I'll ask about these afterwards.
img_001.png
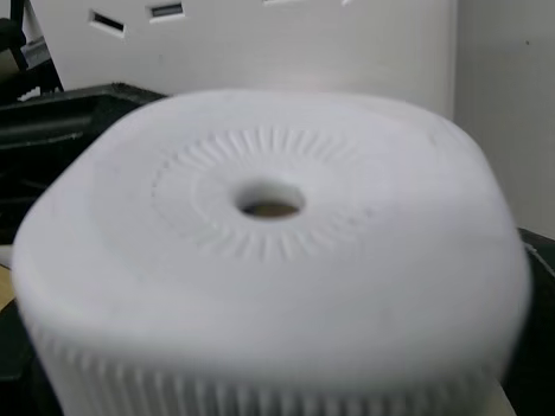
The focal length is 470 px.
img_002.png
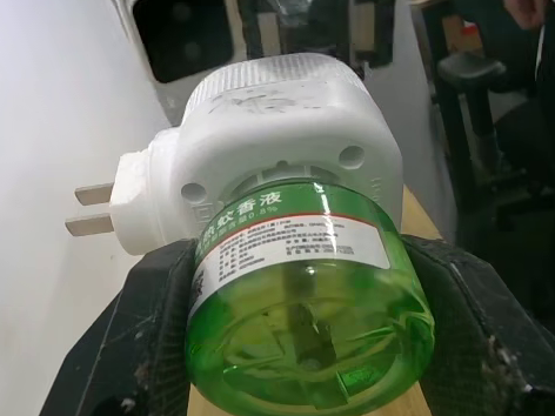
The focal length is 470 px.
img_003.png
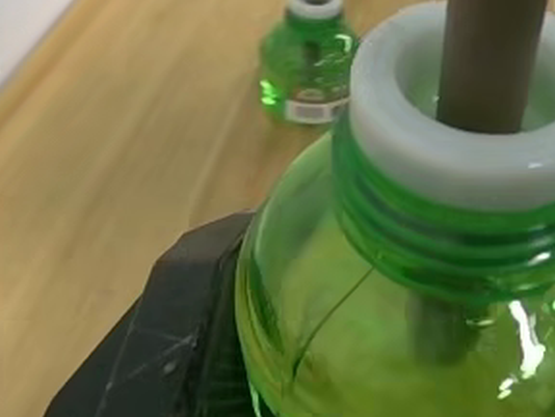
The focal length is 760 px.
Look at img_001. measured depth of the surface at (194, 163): 7 cm
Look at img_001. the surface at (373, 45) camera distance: 8 cm
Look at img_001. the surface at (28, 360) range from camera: 6 cm
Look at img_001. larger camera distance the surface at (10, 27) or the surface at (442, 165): The surface at (10, 27)
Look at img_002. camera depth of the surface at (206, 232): 9 cm
